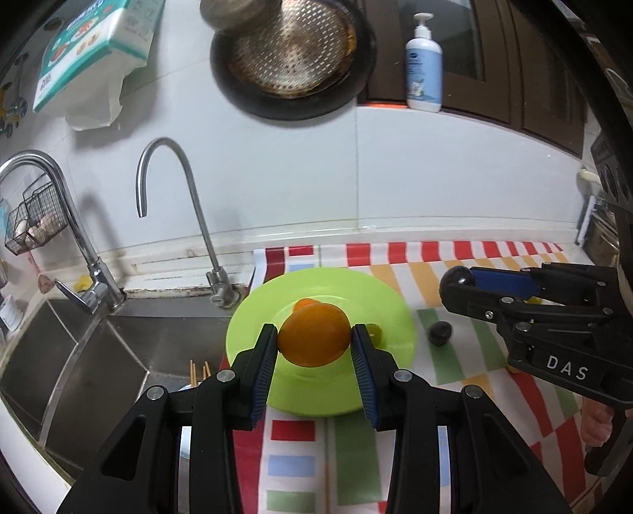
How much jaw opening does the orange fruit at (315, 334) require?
To fit around the orange fruit at (315, 334), the fingers should spread 1.4 inches.
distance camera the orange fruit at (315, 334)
The distance from the camera to the orange fruit at (315, 334) is 4.4 inches.
